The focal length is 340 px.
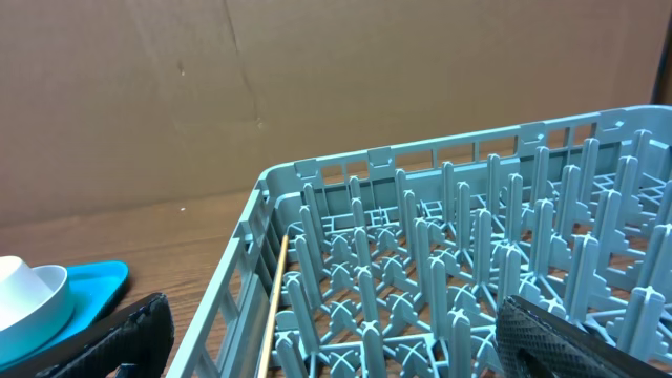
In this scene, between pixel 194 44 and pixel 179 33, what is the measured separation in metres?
0.03

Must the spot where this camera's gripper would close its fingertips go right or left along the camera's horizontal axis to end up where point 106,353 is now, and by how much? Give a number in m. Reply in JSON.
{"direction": "left", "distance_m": 0.046}

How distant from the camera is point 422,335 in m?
0.27

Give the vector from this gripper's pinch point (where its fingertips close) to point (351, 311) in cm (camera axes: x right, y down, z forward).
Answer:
(1.7, 7.7, 21.3)

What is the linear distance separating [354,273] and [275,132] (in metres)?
0.34

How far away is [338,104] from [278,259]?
0.30 m

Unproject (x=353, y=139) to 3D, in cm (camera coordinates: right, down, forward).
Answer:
(3.6, -8.7, 61.2)

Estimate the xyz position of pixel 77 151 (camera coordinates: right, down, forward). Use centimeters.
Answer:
(-47.6, -6.7, 62.8)

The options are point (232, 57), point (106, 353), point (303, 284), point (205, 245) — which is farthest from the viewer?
point (232, 57)

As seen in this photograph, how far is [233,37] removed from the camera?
53.5 cm

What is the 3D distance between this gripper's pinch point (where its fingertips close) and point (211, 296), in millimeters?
169

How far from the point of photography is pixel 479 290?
315 millimetres

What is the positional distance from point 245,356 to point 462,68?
0.52m

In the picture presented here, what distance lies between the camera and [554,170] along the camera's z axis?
43.2cm

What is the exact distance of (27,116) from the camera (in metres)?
0.60

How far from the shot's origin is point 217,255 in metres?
0.47

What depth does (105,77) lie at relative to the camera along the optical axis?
0.56 meters

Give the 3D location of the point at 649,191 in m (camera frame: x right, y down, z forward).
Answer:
(0.373, 0.005, 0.397)

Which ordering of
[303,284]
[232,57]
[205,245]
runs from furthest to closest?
[232,57]
[205,245]
[303,284]

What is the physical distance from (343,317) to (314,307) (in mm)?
39

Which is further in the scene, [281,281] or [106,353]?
[281,281]

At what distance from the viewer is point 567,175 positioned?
33.5 cm

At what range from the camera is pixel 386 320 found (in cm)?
30.8

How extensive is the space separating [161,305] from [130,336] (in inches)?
0.54

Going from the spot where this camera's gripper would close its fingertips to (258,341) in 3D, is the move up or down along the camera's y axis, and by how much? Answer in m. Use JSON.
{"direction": "down", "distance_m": 0.096}

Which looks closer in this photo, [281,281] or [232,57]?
[281,281]

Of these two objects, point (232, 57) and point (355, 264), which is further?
point (232, 57)
